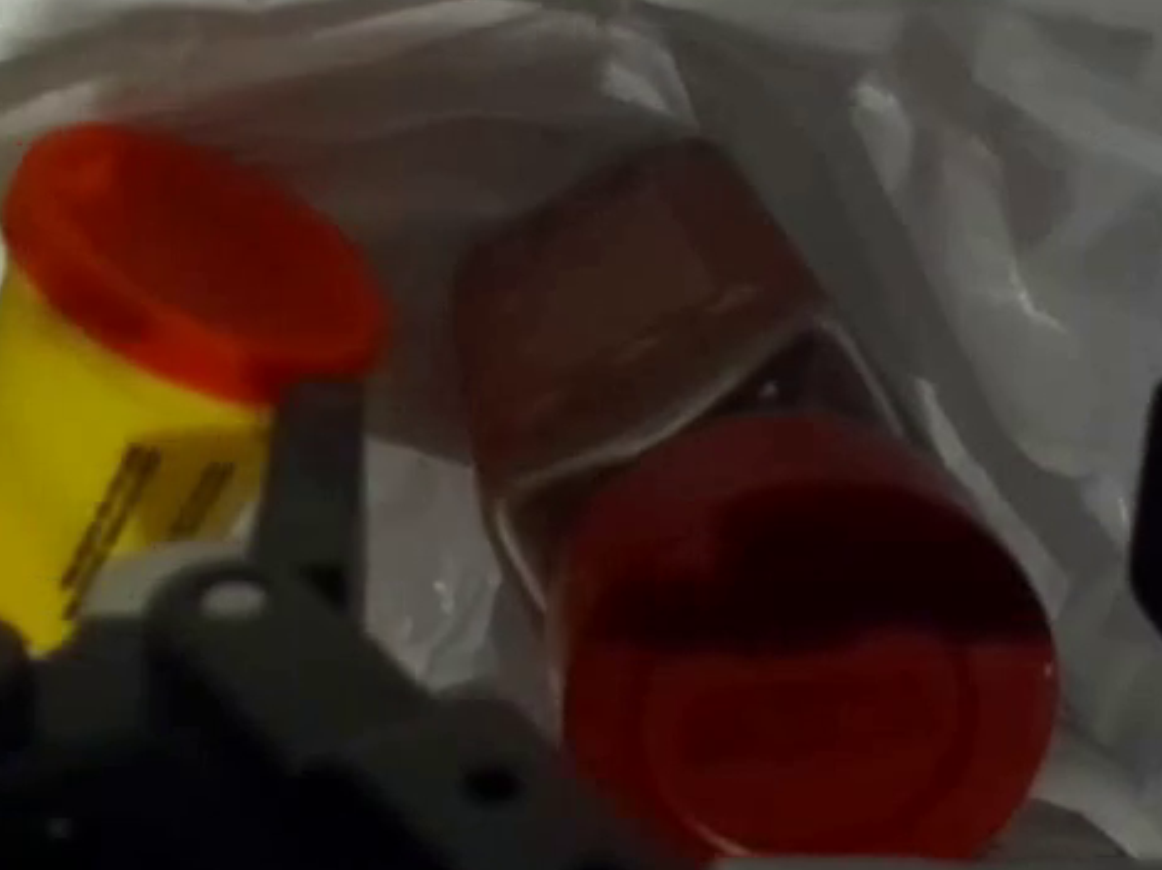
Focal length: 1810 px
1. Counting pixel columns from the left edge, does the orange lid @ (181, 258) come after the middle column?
no
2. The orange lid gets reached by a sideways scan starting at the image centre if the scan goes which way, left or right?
left
